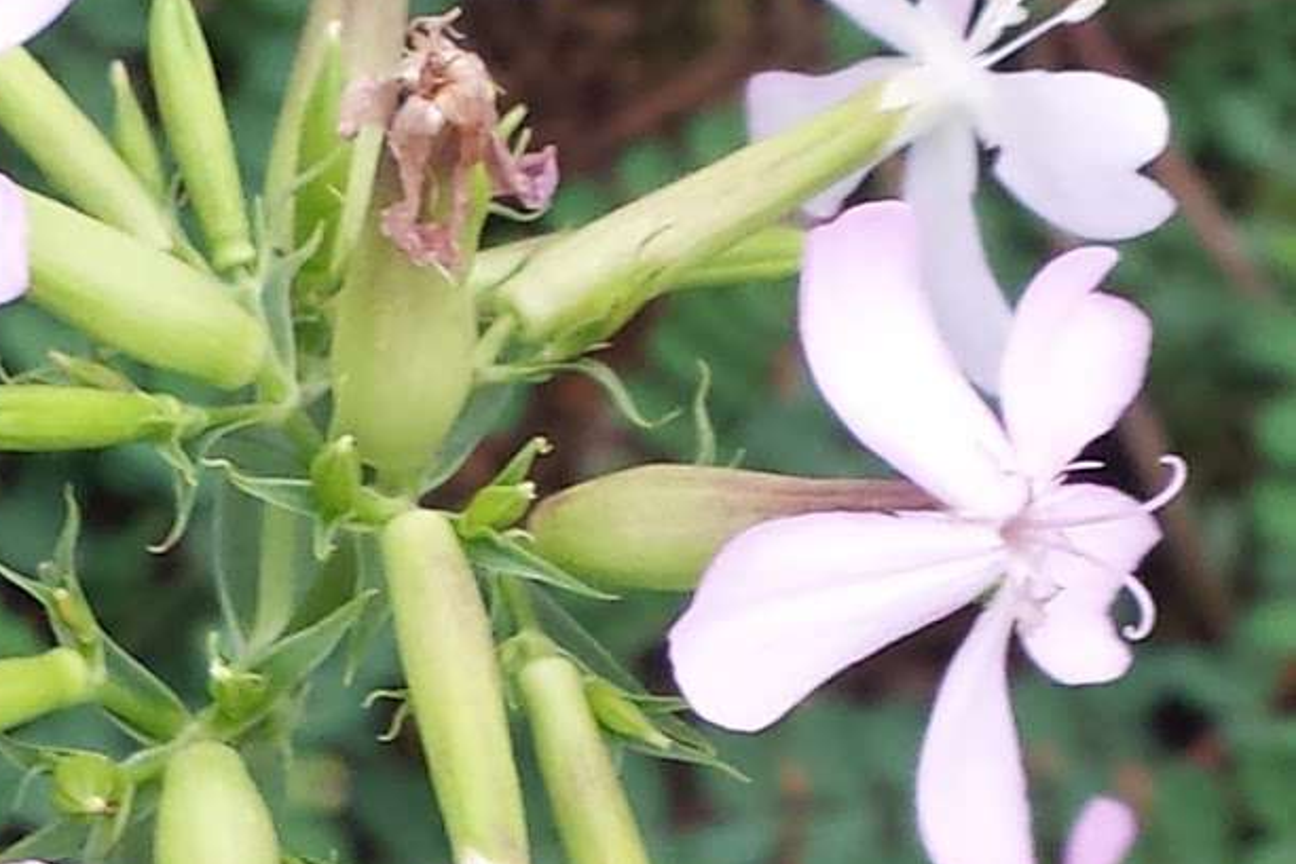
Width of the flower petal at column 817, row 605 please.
Approx. 0.6 cm

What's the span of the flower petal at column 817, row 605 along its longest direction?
Approx. 1.3 cm

